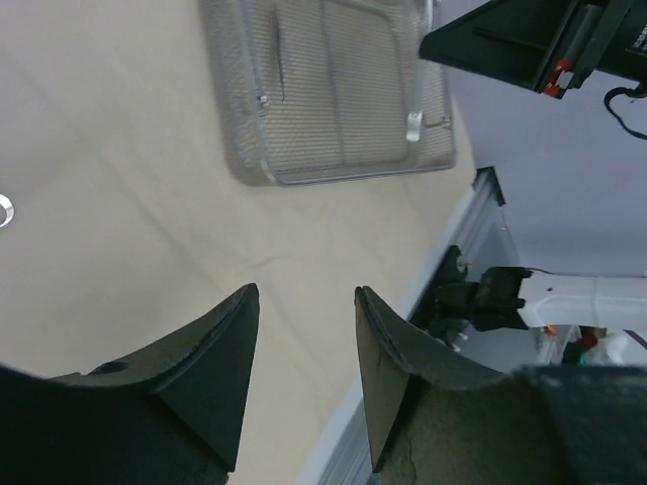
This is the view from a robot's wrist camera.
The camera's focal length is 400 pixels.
Prompt: Is the separation between the spot at (311,265) and the camera under 100 cm?
Response: Yes

Prompt: Can you tell how far the spot at (79,47) is from the camera?
Response: 30.4 cm

Prompt: the spot at (92,201) or the spot at (422,252) nearer to camera
Response: The spot at (92,201)

Prompt: Checking: how far is the spot at (156,289) from my camera right now?
Response: 34.1 cm

Prompt: How far does the spot at (422,252) sit from the spot at (92,201)?
Response: 46.4 cm

Prompt: How far does the spot at (32,334) lie from the point of view of this shot?
Response: 28.1 cm

Prompt: What distance is the spot at (422,363) from the camera at?
Response: 7.7 cm

